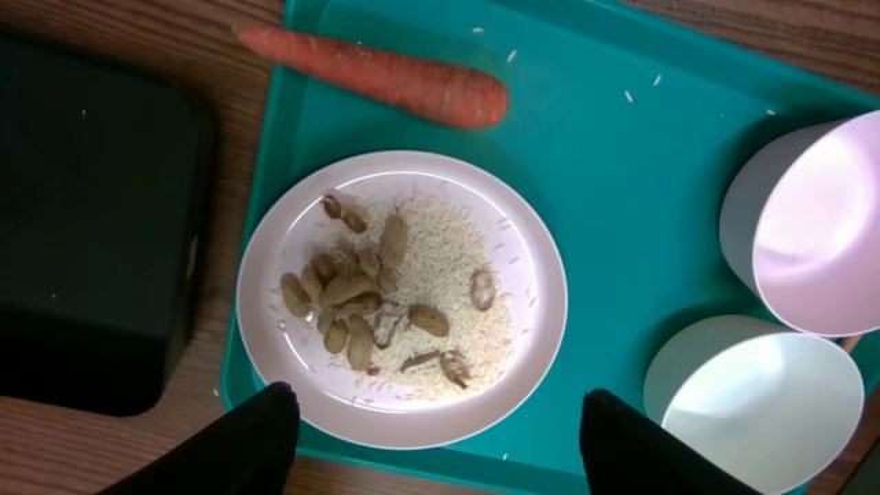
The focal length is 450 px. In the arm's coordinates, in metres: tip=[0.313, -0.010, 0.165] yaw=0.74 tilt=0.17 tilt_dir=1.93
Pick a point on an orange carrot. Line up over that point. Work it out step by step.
Orange carrot: at (444, 91)
Where the gripper would land: (421, 225)
Error right in the image ≈ 0.011 m
Error up in the image ≈ 0.070 m
Image right, in the arm's axes = (cos(yaw), sin(yaw)) = (cos(0.74), sin(0.74)) = (0.738, 0.674)
Image up, in the arm's axes = (-sin(yaw), cos(yaw)) = (-0.674, 0.738)
Move = error right × image right + error up × image up = 0.011 × (0.738, 0.674) + 0.070 × (-0.674, 0.738) = (-0.039, 0.059) m
Goal = tip + move = (0.313, -0.010) + (-0.039, 0.059) = (0.274, 0.049) m
Length of the move = √((-0.039)² + 0.059²) = 0.071 m
Lined up before the move (within 0.02 m)? 0.071 ≥ 0.02, so no
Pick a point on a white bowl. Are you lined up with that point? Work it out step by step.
White bowl: at (756, 389)
Where the gripper would land: (421, 225)
Error right in the image ≈ 0.228 m
Error up in the image ≈ -0.118 m
Image right, in the arm's axes = (cos(yaw), sin(yaw)) = (cos(0.74), sin(0.74)) = (0.738, 0.674)
Image up, in the arm's axes = (-sin(yaw), cos(yaw)) = (-0.674, 0.738)
Move = error right × image right + error up × image up = 0.228 × (0.738, 0.674) + (-0.118) × (-0.674, 0.738) = (0.248, 0.067) m
Goal = tip + move = (0.313, -0.010) + (0.248, 0.067) = (0.561, 0.057) m
Length of the move = √(0.248² + 0.067²) = 0.257 m
Lined up (within 0.02 m)? 0.257 ≥ 0.02, so no
